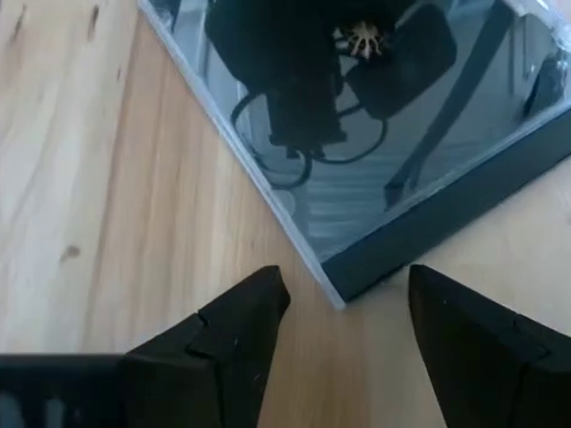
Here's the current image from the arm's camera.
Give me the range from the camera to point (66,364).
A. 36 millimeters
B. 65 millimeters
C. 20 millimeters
A
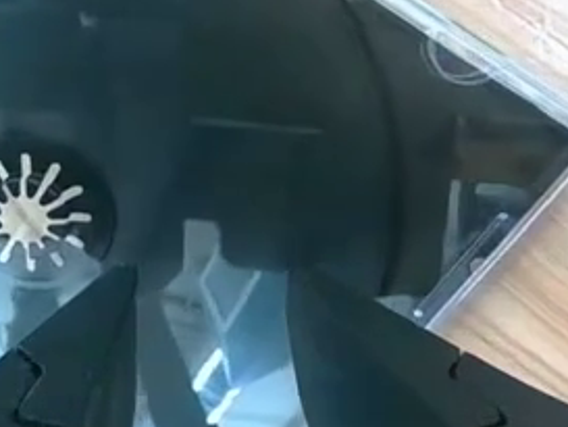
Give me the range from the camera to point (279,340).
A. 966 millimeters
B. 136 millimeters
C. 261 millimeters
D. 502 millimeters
B
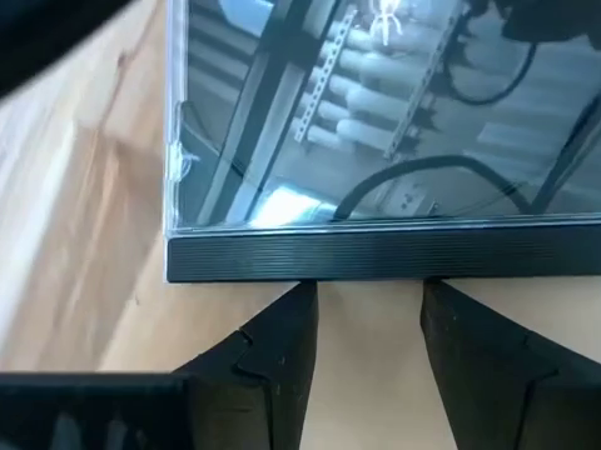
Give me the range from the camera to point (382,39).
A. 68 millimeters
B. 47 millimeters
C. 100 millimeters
C
